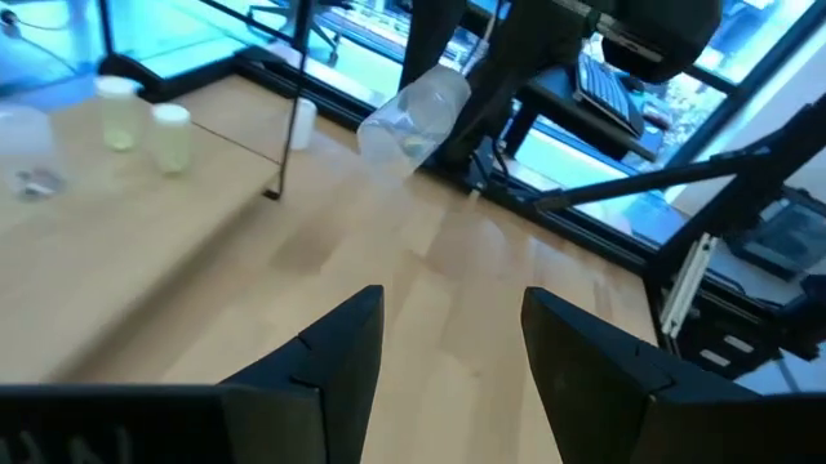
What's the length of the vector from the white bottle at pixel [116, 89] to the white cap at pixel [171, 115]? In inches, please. 2.0
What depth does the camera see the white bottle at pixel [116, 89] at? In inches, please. 13.6
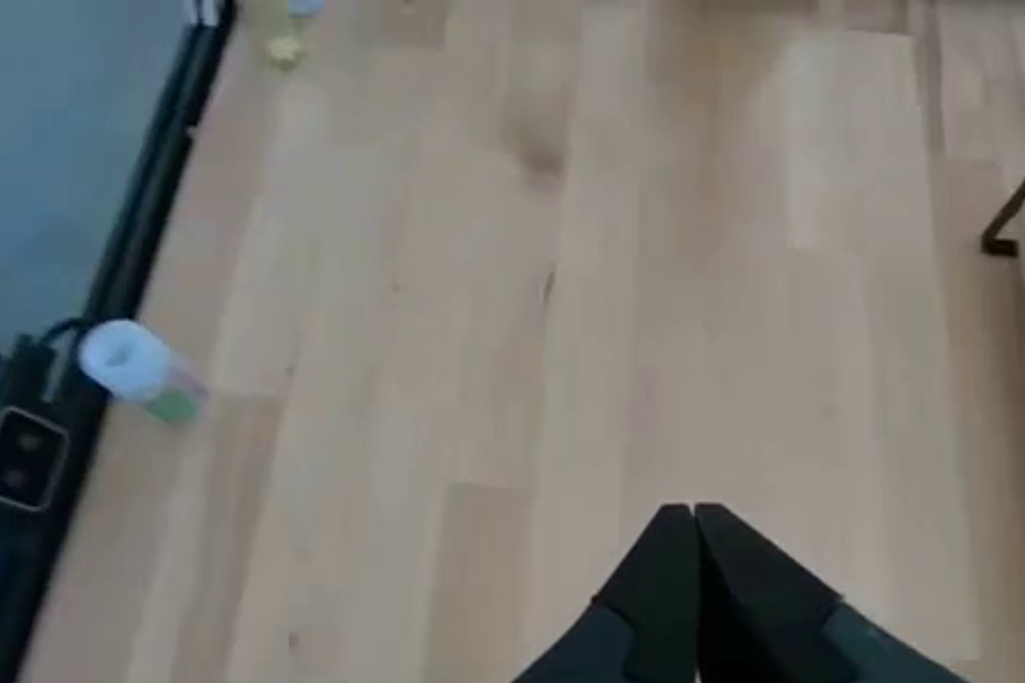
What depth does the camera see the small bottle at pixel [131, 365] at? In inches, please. 13.9
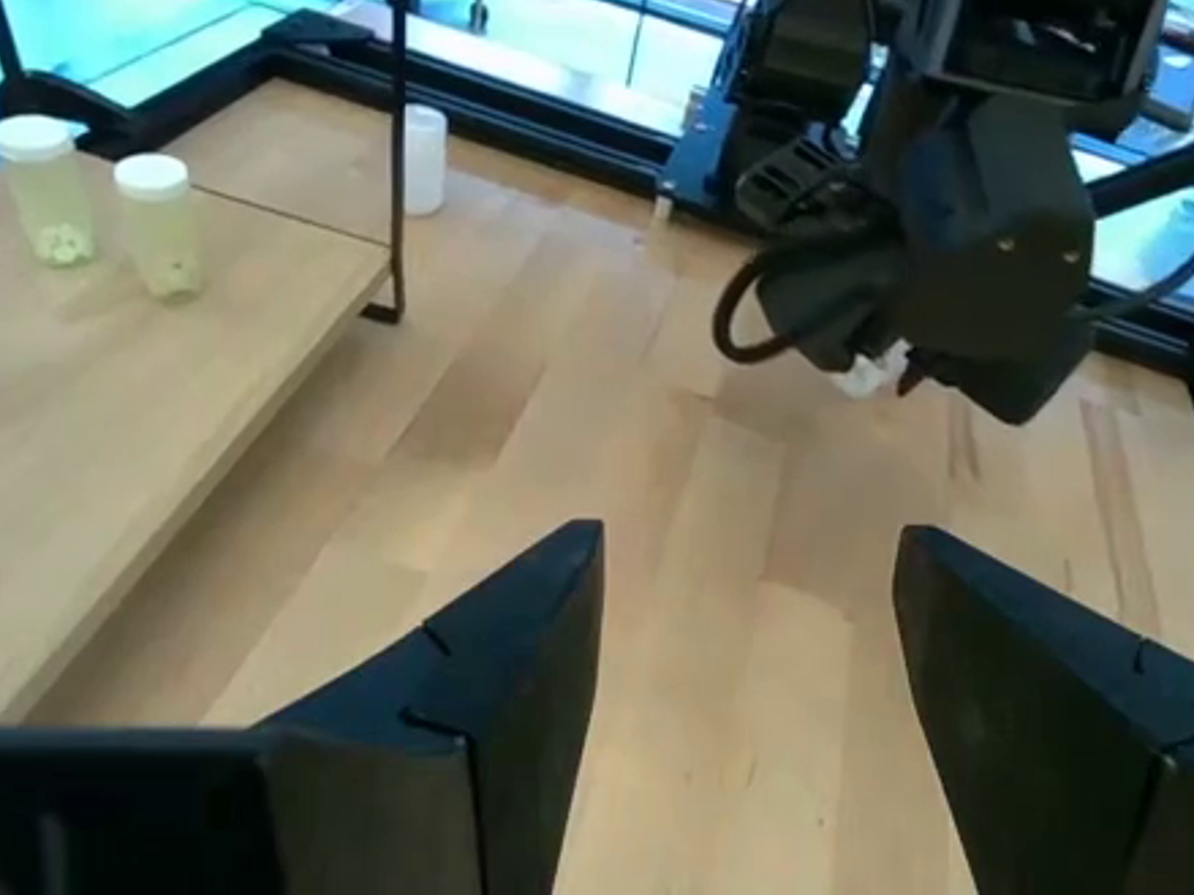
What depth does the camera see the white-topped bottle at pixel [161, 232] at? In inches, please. 14.6
